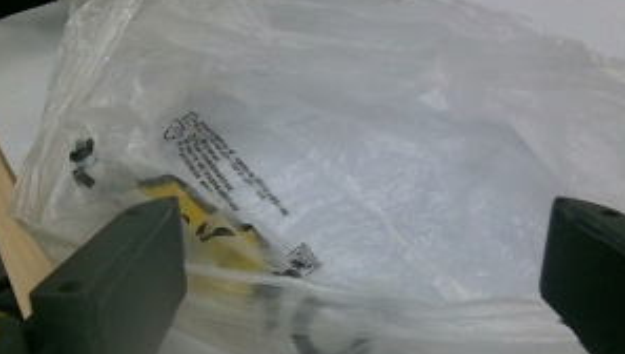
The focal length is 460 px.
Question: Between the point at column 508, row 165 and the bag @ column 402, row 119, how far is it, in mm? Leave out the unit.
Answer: 69

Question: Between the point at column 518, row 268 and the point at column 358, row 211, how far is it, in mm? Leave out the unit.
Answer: 78

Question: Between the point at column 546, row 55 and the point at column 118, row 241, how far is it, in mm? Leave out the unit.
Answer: 329

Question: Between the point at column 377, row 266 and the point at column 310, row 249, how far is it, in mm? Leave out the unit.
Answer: 33

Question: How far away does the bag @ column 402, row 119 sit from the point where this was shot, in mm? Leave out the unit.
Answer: 283

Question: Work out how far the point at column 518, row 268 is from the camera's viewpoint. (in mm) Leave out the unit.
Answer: 195

